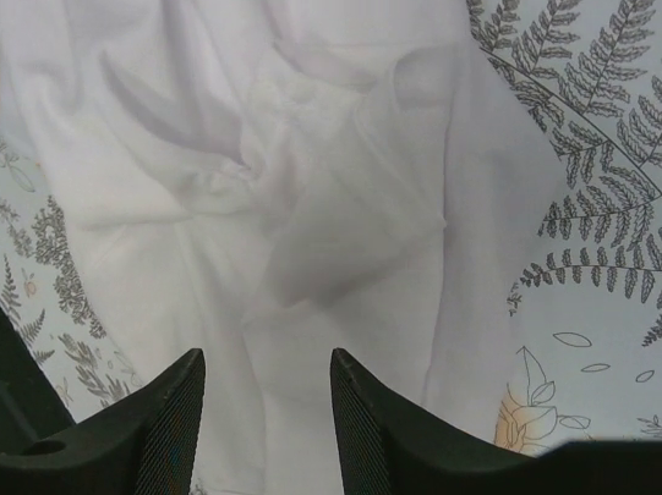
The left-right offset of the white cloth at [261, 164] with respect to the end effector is 0.2 centimetres to the left.
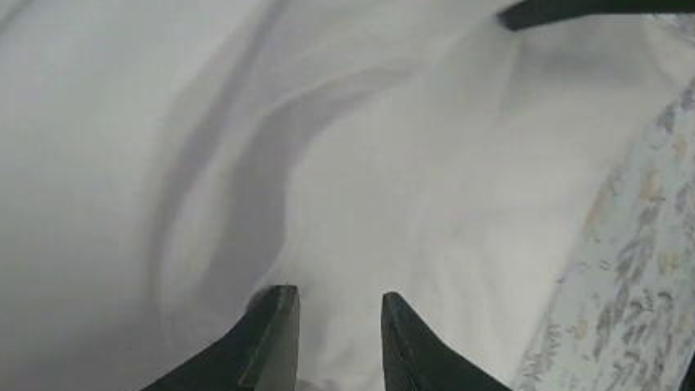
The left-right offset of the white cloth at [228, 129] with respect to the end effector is 2.6 centimetres to the left.
